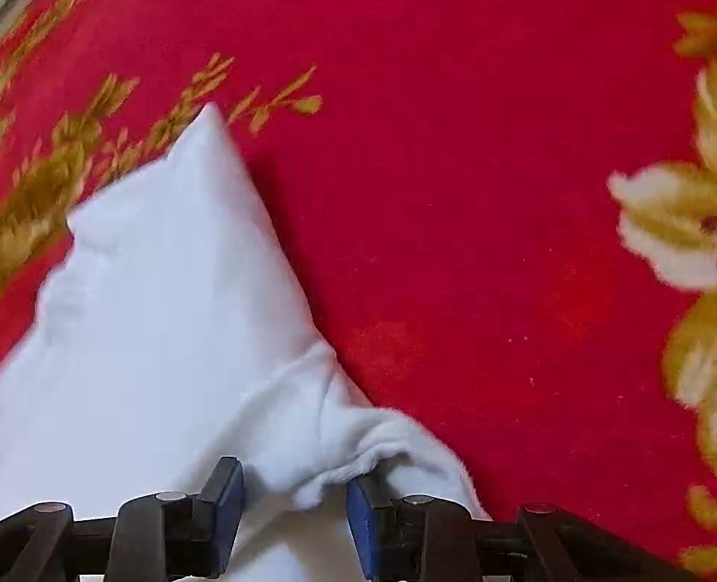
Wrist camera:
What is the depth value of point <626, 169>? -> 170 millimeters
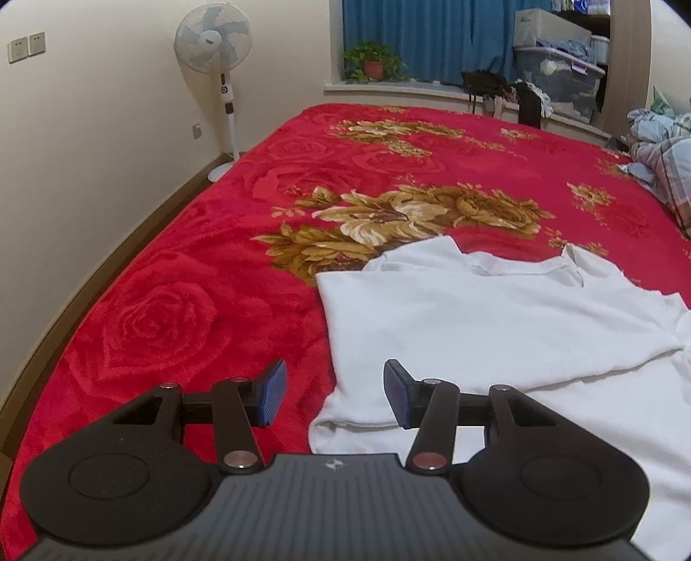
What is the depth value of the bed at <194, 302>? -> 334 millimeters
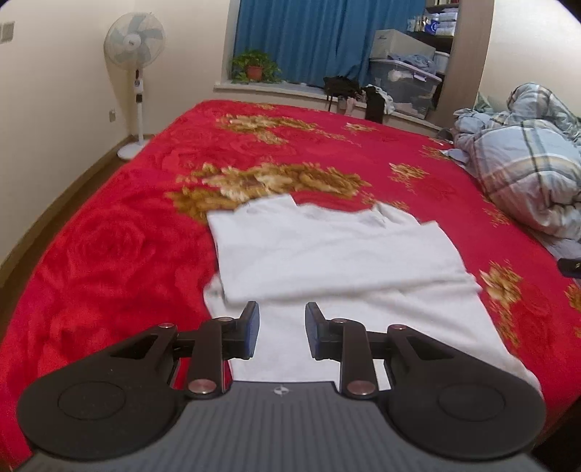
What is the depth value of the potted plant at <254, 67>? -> 1964 millimeters
